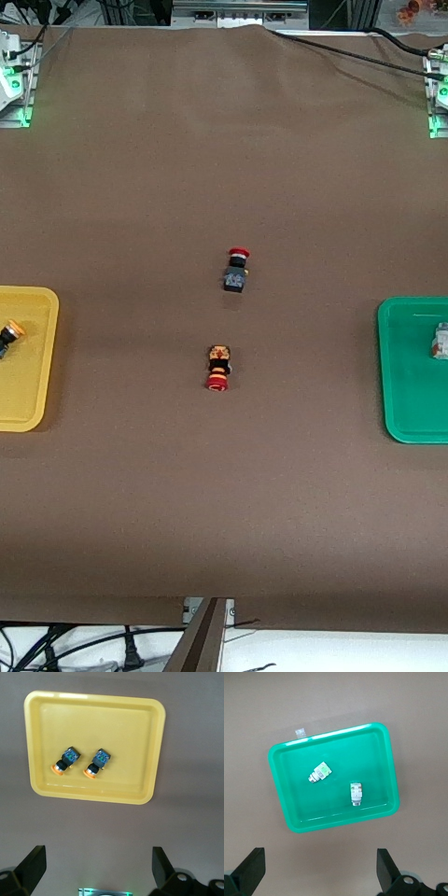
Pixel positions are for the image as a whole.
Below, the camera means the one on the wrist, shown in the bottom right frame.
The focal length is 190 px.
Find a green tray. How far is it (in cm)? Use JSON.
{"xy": [371, 754], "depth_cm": 53.4}
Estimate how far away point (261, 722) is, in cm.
51.9
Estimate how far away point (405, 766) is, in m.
0.541
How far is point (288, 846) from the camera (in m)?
0.605
